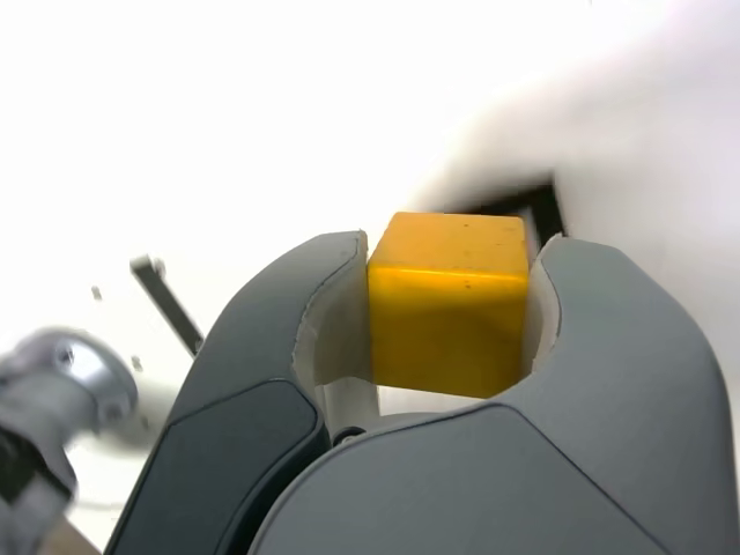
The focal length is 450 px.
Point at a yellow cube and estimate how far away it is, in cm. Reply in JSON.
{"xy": [445, 272], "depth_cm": 10.4}
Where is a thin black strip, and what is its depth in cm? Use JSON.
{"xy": [142, 268], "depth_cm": 32.4}
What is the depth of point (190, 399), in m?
0.073
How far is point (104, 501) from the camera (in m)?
0.471
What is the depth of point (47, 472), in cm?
32.0
